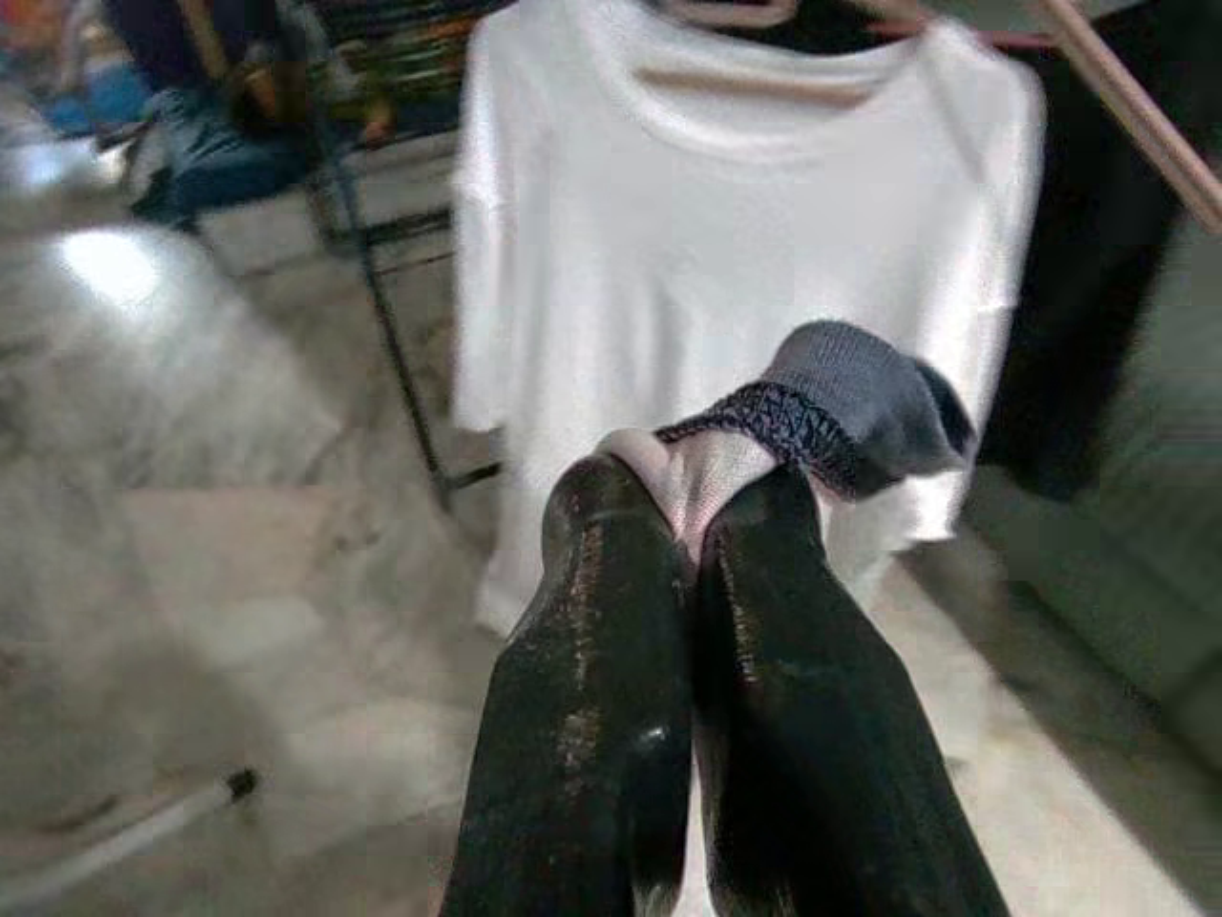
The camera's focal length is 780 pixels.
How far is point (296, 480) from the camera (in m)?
1.148
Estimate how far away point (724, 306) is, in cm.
60.4
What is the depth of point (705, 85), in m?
0.523
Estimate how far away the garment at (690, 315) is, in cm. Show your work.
True span ≈ 45.1 cm
Edges: (459, 315), (1007, 315)
Span in the image = 1007 - 459 = 548 px
Depth = focal length * true span / span in the image = 780 * 45.1 / 548 = 64.2 cm
